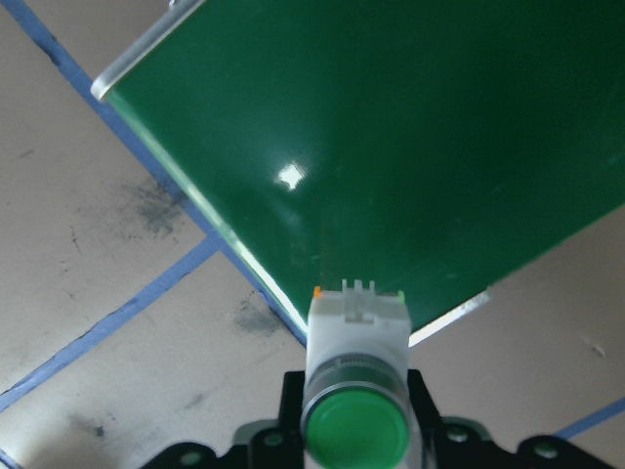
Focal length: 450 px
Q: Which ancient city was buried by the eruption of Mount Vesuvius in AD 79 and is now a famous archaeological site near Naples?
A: The city was Pompeii.
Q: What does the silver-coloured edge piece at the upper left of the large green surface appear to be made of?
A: Metal
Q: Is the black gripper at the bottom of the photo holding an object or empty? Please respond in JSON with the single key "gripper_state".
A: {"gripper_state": "holding an object"}
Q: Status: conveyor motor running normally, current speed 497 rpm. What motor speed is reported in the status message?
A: 497 rpm
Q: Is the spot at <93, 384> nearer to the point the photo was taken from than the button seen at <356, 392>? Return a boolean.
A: false
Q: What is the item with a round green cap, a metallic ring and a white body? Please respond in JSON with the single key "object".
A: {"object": "push button"}
